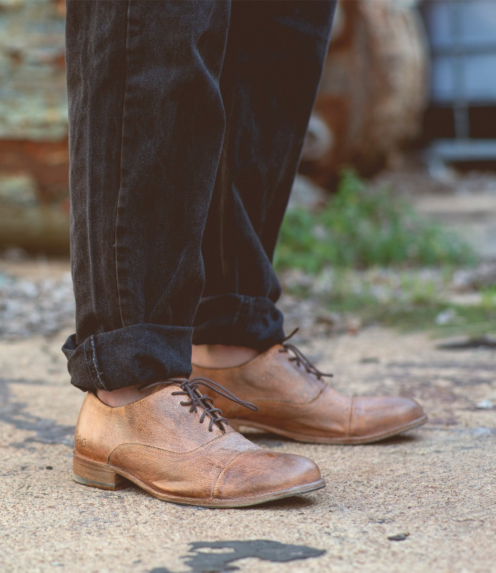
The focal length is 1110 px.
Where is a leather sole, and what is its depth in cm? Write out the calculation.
Location: (126, 479)
Edge pixels: (72, 473), (323, 486)
Size in the image = sqrt((323 - 72)^2 + (486 - 473)^2) = 251 px
Real size ≈ 28.1 cm
Depth = focal length * real size / size in the image = 1110 * 28.1 / 251 = 124.3 cm
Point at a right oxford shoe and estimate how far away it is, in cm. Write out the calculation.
Location: (183, 451)
Edge pixels: (77, 429), (324, 481)
Size in the image = sqrt((324 - 77)^2 + (481 - 429)^2) = 252 px
Real size ≈ 27.7 cm
Depth = focal length * real size / size in the image = 1110 * 27.7 / 252 = 122.0 cm
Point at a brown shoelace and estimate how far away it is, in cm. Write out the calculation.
Location: (203, 398)
Edge pixels: (143, 384), (257, 410)
Size in the image = sqrt((257 - 143)^2 + (410 - 384)^2) = 117 px
Real size ≈ 13.2 cm
Depth = focal length * real size / size in the image = 1110 * 13.2 / 117 = 125.2 cm
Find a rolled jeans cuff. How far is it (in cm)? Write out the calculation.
Location: (129, 356)
Edge pixels: (67, 366), (190, 348)
Size in the image = sqrt((190 - 67)^2 + (366 - 348)^2) = 124 px
Real size ≈ 13.4 cm
Depth = focal length * real size / size in the image = 1110 * 13.4 / 124 = 120.0 cm
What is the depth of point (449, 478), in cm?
125.4
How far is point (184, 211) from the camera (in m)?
1.22
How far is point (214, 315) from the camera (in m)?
1.39
